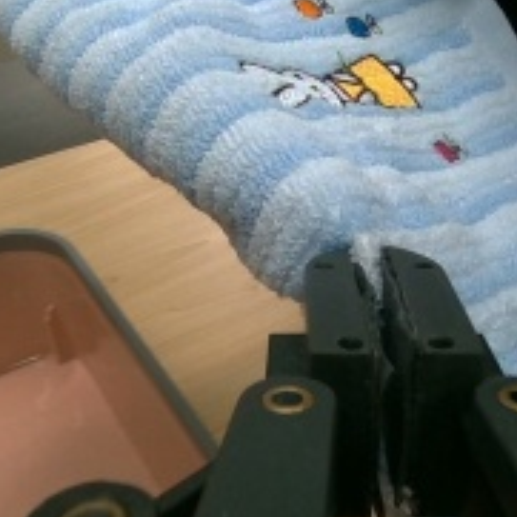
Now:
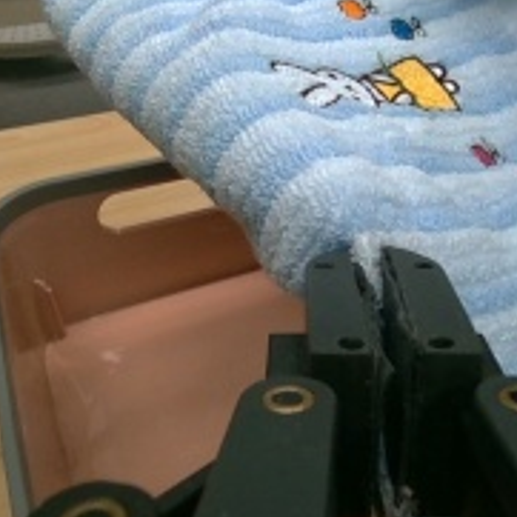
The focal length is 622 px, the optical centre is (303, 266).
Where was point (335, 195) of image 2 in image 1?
moved
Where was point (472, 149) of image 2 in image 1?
moved
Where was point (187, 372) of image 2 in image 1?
out of view
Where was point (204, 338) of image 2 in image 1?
out of view
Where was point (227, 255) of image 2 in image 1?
out of view
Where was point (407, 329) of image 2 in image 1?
on the gripper
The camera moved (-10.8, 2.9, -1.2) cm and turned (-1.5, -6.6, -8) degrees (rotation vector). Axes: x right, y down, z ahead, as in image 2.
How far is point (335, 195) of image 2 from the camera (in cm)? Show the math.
In image 1: it moved, so can't triangulate
Estimated depth: about 11.9 cm
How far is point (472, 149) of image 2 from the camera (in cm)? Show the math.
In image 1: it moved, so can't triangulate
Estimated depth: about 16.5 cm
